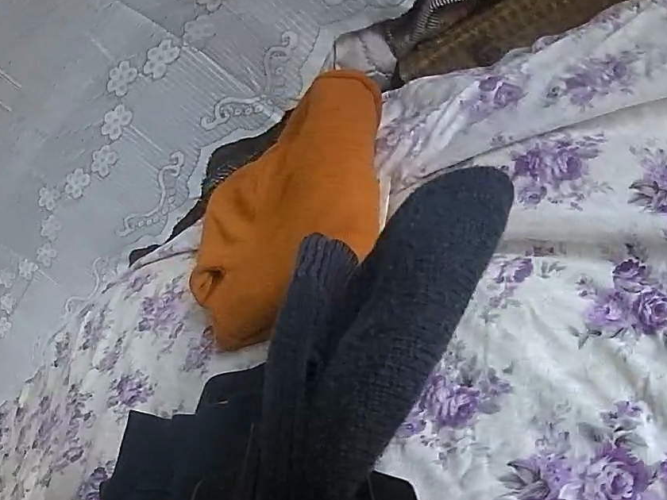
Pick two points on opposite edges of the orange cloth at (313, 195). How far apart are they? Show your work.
Actual size: about 18.4 cm
Endpoints: (208, 311), (377, 127)
Size in pixels = sqrt((377 - 208)^2 + (311 - 127)^2) = 250 px
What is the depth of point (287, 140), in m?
0.388
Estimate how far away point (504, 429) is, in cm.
18.7
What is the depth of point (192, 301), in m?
0.469
